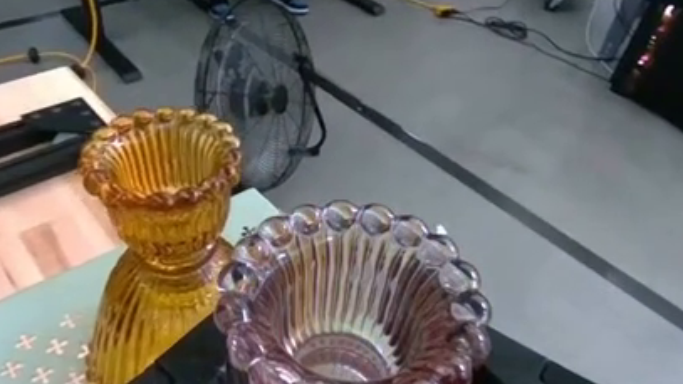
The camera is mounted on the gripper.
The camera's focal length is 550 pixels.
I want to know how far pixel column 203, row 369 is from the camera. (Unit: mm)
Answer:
69
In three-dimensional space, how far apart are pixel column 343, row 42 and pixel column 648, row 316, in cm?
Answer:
171.6
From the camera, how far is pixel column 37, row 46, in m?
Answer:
2.326
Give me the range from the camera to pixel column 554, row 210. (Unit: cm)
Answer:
183.4
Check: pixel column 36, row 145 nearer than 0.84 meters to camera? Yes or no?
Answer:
Yes
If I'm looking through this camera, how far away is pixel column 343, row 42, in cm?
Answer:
261.9
